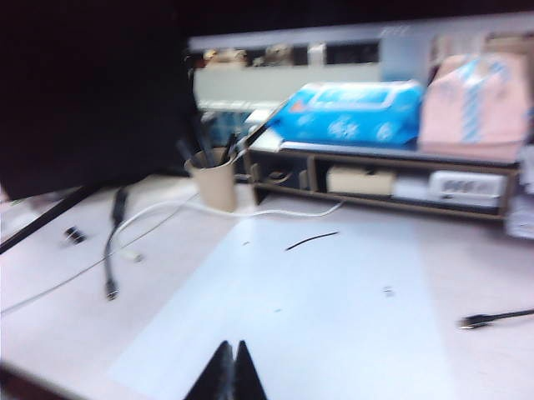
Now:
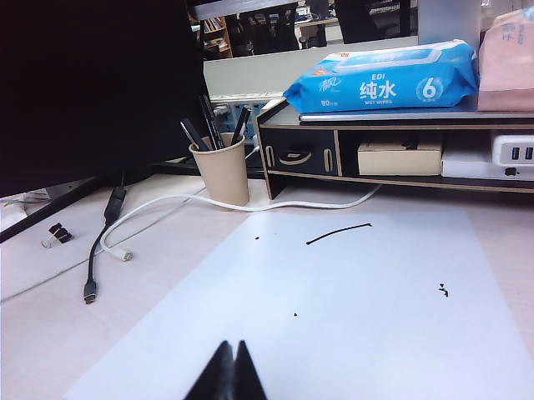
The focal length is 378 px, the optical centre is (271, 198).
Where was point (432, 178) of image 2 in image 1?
[386, 198]
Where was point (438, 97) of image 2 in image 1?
[391, 138]
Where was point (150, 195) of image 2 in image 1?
[149, 197]
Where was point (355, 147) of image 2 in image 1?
[325, 169]
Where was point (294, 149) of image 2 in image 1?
[276, 168]
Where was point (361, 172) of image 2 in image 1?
[331, 190]
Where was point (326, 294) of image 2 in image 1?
[300, 293]
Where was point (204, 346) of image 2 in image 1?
[209, 335]
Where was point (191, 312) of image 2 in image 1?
[196, 308]
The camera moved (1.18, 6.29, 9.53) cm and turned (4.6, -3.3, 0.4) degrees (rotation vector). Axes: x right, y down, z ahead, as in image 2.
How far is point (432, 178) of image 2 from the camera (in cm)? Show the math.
Same point in image 1: (386, 198)
Lens distortion: small
With the camera's turn undone = (386, 198) rotated by (-4.6, 3.3, -0.4) degrees = (411, 228)
Parallax in y = 228 - 178 = 50 px
Pixels from centre = 228 - 198 = 30 px
Depth = (focal length * move down - pixels from centre * move ahead) / parallax = (378 * 6.29 - 30 * 9.53) / 50 = (2377.62 - 285.9) / 50 = 2091.72 / 50 = 41.8 cm
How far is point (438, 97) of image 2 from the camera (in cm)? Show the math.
Same point in image 1: (391, 138)
Lens distortion: small
With the camera's turn undone = (391, 138) rotated by (-4.6, 3.3, -0.4) degrees = (414, 167)
Parallax in y = 167 - 97 = 70 px
Pixels from centre = 167 - 198 = -31 px
Depth = (focal length * move down - pixels from centre * move ahead) / parallax = (378 * 6.29 - (-31) * 9.53) / 70 = (2377.62 - (-295.43)) / 70 = 2673.05 / 70 = 38.2 cm
